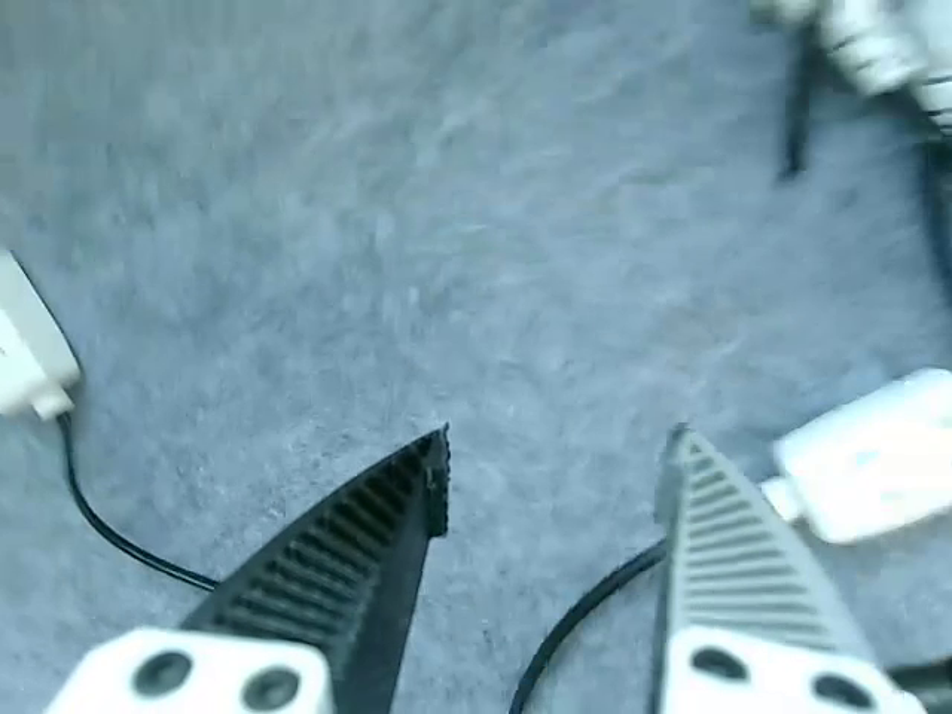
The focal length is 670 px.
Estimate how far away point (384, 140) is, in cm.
19.7
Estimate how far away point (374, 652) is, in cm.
9.1
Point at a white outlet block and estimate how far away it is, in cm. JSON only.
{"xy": [876, 454], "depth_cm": 17.2}
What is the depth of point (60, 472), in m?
0.261
